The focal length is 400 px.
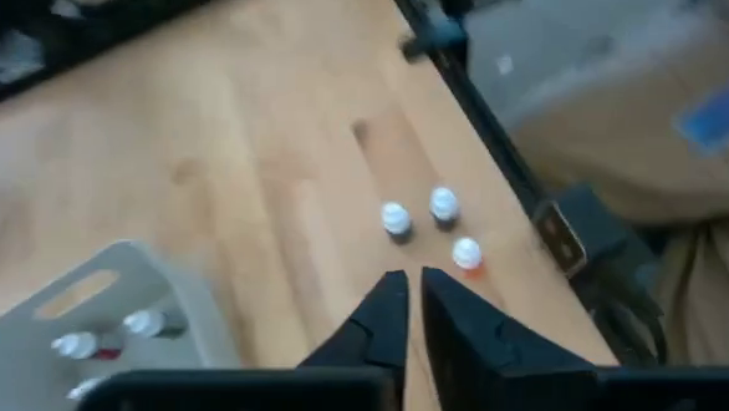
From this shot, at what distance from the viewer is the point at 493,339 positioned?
66 mm

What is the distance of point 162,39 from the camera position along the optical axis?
0.48 m

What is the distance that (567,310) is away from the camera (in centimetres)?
26.1

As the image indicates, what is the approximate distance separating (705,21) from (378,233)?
0.58 meters

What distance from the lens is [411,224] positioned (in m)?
0.31

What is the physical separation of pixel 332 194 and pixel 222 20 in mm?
278

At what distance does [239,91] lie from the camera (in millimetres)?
412

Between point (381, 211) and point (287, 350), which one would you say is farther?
point (381, 211)

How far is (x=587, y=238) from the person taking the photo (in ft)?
0.74

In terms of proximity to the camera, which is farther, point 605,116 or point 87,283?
point 605,116

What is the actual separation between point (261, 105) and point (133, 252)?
0.19 metres

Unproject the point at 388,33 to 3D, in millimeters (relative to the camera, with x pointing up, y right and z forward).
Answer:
(171, 24, 400)

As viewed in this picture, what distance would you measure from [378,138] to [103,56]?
374 millimetres

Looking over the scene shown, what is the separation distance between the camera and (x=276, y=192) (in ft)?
1.15

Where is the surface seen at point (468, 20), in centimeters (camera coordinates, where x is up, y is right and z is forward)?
(17.6, 9.9, 38.1)

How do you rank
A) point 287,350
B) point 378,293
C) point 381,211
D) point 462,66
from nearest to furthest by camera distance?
point 378,293
point 287,350
point 381,211
point 462,66

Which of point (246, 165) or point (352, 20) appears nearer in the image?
point (246, 165)

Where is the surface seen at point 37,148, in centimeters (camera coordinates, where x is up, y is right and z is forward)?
(6.2, -35.6, 44.3)

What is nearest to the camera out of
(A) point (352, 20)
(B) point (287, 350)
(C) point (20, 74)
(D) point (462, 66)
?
(B) point (287, 350)

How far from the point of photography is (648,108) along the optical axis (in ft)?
1.69

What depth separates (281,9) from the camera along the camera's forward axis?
1.482 ft

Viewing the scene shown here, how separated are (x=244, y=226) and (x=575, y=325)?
0.26 meters

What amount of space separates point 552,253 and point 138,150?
0.39 m
